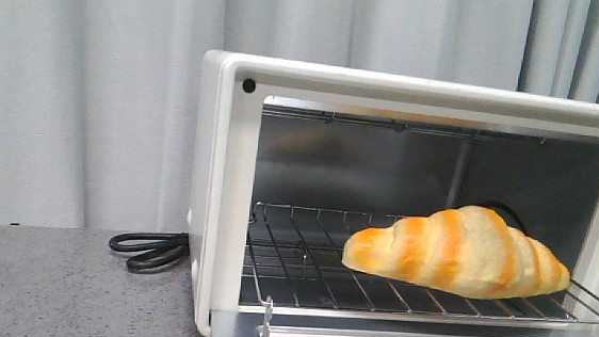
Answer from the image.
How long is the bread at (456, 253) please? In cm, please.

~14.3 cm.

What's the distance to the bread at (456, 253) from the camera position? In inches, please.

~13.1 in.

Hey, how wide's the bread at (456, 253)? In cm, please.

~6.1 cm.

